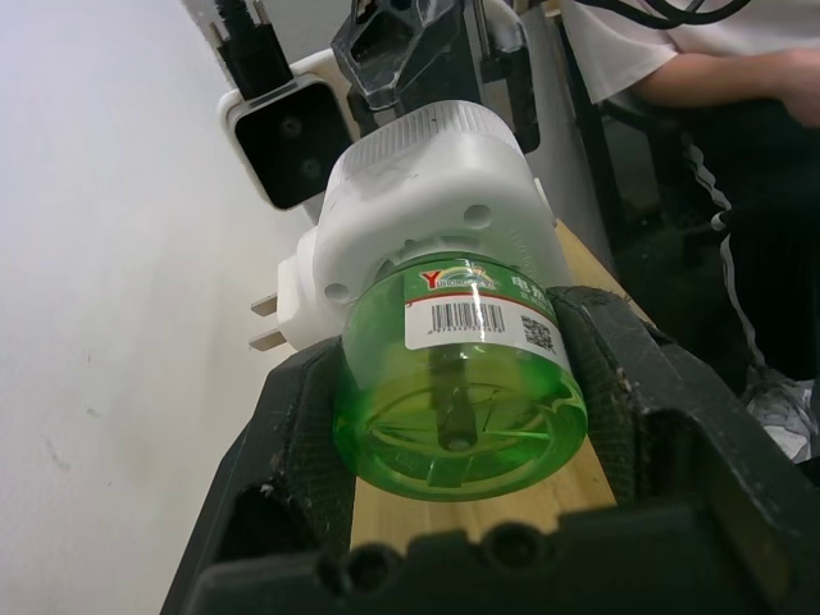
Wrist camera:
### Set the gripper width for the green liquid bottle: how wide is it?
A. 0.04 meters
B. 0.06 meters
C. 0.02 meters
A. 0.04 meters

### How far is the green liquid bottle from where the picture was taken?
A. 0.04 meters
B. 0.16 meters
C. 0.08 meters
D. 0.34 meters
C. 0.08 meters

